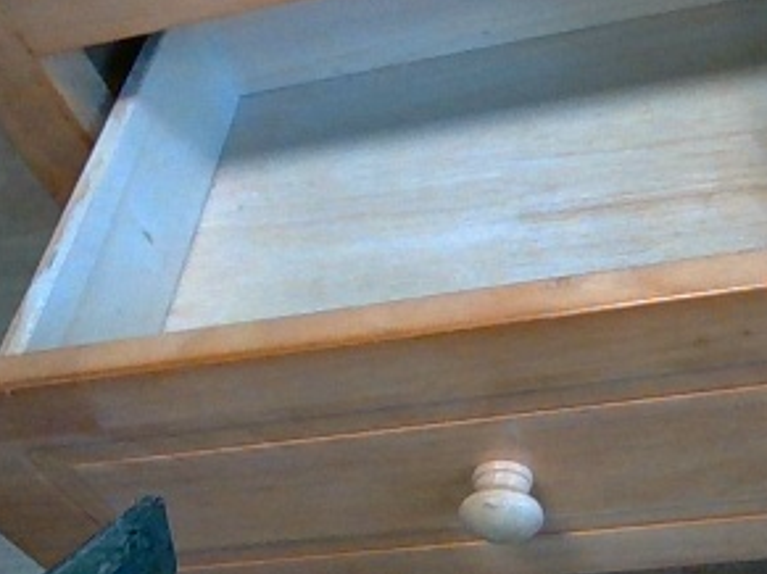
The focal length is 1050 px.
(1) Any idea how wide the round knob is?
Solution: 2.2cm
